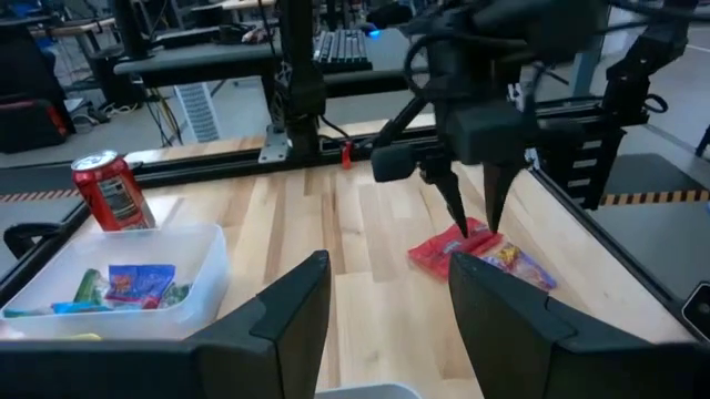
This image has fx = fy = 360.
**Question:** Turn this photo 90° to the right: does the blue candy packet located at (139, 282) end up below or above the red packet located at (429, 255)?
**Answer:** above

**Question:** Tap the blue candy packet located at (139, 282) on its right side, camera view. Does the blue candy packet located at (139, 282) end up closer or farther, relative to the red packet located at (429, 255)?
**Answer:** farther

